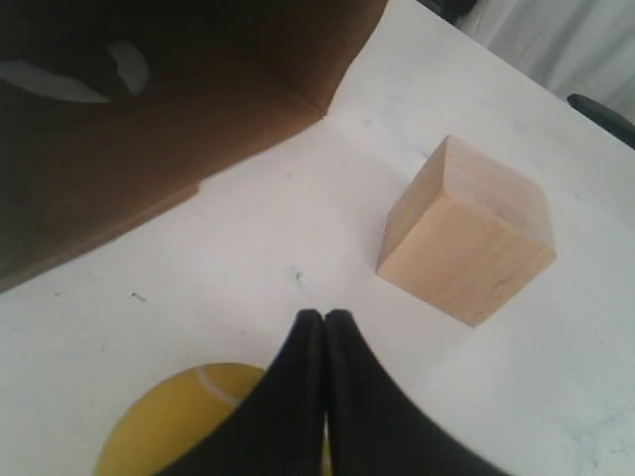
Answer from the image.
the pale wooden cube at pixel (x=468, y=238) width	78 mm.
